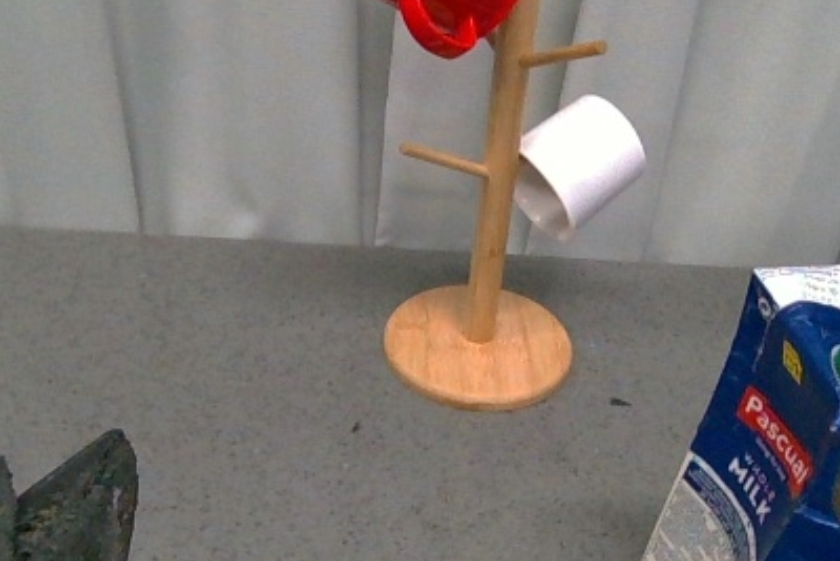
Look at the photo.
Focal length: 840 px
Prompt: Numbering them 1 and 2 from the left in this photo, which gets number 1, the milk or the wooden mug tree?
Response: The wooden mug tree.

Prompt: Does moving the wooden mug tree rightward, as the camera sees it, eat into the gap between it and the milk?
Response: Yes.

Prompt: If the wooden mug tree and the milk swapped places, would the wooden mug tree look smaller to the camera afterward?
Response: No.

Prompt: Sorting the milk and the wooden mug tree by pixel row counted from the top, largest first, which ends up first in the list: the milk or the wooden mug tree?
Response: The milk.

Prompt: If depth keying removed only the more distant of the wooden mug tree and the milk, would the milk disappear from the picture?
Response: No.

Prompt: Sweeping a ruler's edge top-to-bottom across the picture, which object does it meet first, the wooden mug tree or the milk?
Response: The wooden mug tree.

